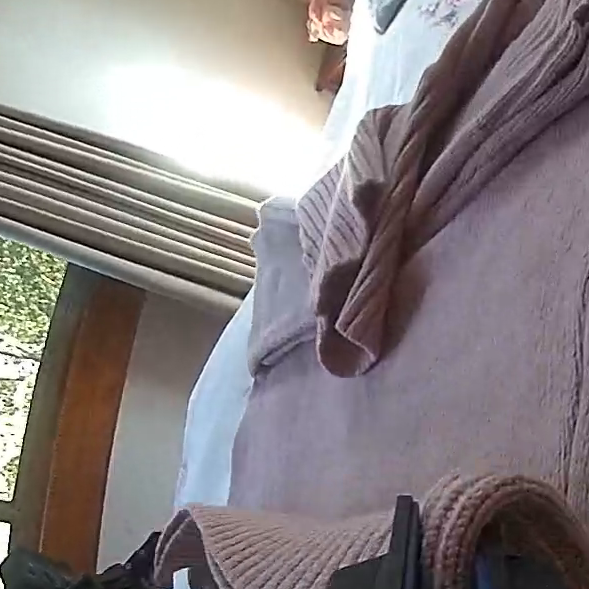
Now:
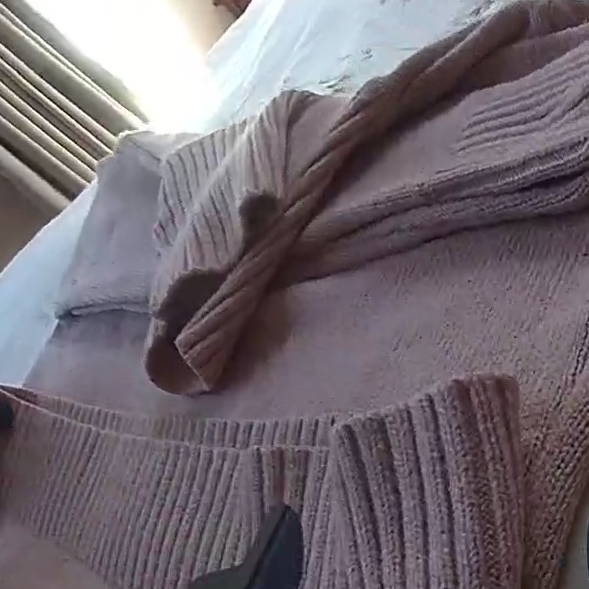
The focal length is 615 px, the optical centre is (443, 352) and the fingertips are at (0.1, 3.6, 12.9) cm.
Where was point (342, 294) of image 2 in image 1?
[452, 237]
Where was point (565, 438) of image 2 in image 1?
out of view
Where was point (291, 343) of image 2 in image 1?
[425, 297]
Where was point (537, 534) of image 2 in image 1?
out of view
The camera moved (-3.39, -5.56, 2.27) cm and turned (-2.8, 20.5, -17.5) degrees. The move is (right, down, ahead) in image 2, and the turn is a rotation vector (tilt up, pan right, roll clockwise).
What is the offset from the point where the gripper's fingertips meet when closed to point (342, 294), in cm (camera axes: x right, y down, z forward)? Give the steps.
Match in image 1: (452, 237)
Lens distortion: small
Corrected for the turn = (452, 237) rotated by (2.8, -20.5, 17.5) degrees = (268, 173)
Shift in y = 173 - 294 = -121 px
Pixels from centre = 173 - 352 = -179 px
Depth = (focal length * move down - pixels from centre * move ahead) / shift = (615 * (-5.56) - (-179) * 2.27) / (-121) = (-3419.4 - (-406.33)) / (-121) = -3013.07 / (-121) = 24.9 cm
Right of the camera = (x - centre x) * depth / focal length = (342 - 443) * 24.9 / 615 = -4.1 cm
Down from the camera = (y - centre y) * depth / focal length = (294 - 352) * 24.9 / 615 = -2.3 cm
From the fingertips = (right, down, depth) - fingertips = (-4.1, -2.3, 24.9) - (0.1, 3.6, 12.9) = (-4.2, -5.9, 12.0) cm
Between the fingers? no
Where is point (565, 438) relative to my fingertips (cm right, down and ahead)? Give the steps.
Match in image 1: out of view, so can't triangulate
Depth: about 15.0 cm
Right of the camera = (x - centre x) * depth / focal length = (565 - 443) * 15.0 / 615 = 3.0 cm
Down from the camera = (y - centre y) * depth / focal length = (438 - 352) * 15.0 / 615 = 2.1 cm
From the fingertips = (right, down, depth) - fingertips = (3.0, 2.1, 15.0) - (0.1, 3.6, 12.9) = (2.9, -1.5, 2.1) cm
Between the fingers? no
